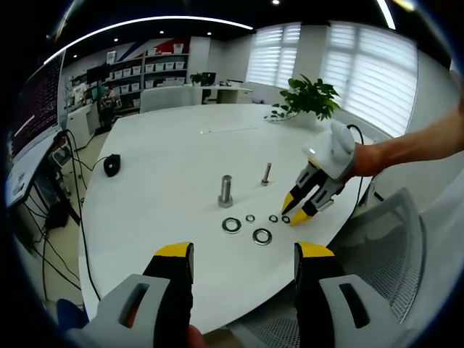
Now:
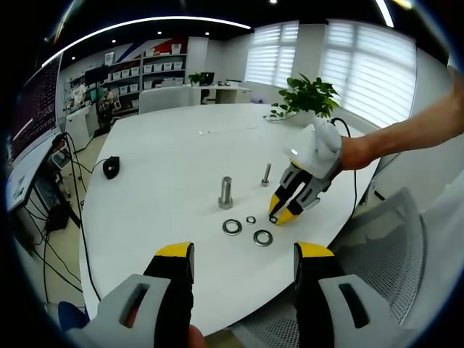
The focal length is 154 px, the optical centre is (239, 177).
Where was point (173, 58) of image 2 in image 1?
[175, 58]
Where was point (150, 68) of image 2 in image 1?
[152, 67]
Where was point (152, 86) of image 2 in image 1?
[154, 85]
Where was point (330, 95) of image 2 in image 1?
[331, 96]
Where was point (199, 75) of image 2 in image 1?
[200, 75]
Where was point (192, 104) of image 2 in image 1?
[193, 103]
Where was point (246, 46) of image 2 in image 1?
[248, 47]
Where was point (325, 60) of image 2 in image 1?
[326, 62]
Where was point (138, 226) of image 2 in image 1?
[138, 224]
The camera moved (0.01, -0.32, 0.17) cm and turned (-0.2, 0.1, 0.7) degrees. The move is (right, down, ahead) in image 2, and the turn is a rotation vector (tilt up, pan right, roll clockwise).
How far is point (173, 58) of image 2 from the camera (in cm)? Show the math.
Same point in image 1: (175, 58)
Lens distortion: too large to triangulate
Estimated depth ~ 297.7 cm
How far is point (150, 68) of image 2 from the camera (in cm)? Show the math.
Same point in image 1: (152, 67)
Lens distortion: too large to triangulate
Estimated depth ~ 279.5 cm
